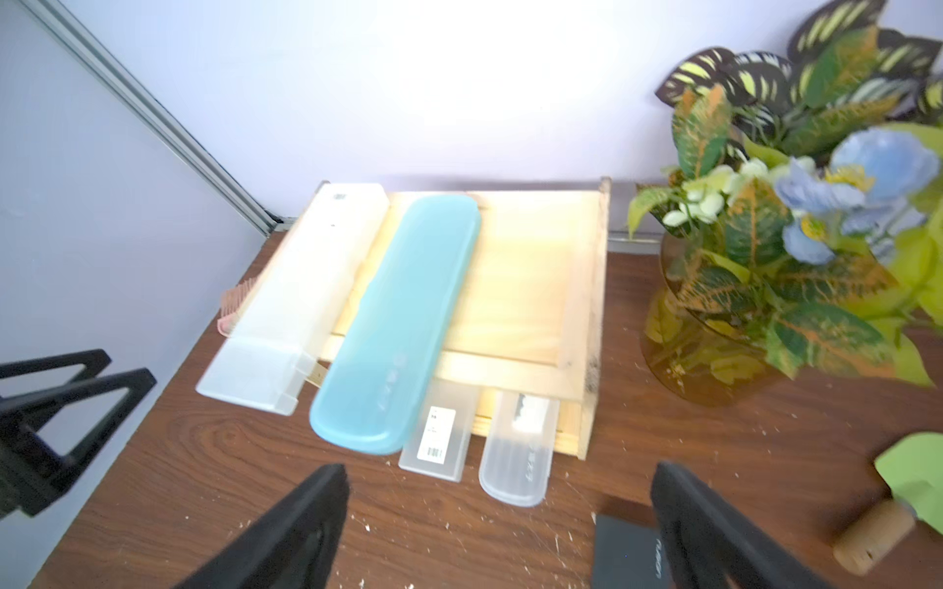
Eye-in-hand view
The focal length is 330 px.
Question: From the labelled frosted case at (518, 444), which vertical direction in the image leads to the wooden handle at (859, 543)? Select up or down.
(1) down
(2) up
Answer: (1) down

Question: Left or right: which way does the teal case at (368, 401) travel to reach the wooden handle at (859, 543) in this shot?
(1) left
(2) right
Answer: (2) right

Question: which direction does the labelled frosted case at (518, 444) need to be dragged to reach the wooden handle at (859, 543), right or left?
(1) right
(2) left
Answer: (1) right

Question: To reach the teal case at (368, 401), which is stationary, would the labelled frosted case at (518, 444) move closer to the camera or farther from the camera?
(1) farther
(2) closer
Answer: (2) closer

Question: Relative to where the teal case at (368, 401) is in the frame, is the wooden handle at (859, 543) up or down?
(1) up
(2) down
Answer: (2) down

